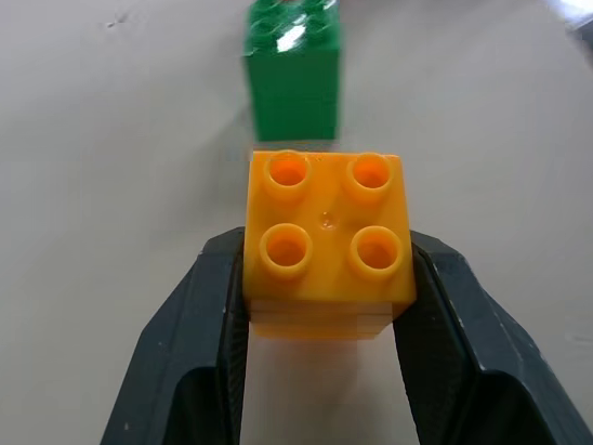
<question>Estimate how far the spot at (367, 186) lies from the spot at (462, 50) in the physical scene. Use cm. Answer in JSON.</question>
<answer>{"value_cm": 13.7}</answer>
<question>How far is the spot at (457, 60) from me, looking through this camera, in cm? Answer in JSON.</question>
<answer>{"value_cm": 18.7}</answer>
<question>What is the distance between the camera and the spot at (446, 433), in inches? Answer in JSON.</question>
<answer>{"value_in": 2.7}</answer>
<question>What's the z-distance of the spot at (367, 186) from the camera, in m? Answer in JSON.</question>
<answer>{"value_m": 0.091}</answer>
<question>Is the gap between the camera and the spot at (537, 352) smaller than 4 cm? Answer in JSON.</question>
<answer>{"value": false}</answer>
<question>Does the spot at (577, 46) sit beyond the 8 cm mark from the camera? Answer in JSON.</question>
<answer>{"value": true}</answer>
